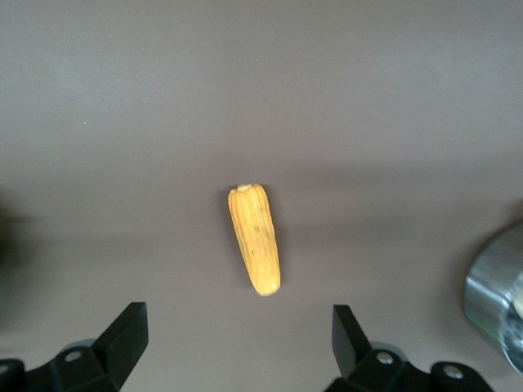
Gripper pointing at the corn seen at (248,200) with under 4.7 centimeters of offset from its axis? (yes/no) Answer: Yes
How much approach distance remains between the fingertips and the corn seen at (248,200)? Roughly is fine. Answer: 24 centimeters along the approach axis.
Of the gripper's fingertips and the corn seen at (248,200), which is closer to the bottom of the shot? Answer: The gripper's fingertips are nearer the bottom of the shot than the corn seen at (248,200).
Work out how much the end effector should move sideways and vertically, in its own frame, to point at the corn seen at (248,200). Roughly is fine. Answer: Move the gripper 1 centimeter to the left and 3 centimeters up.
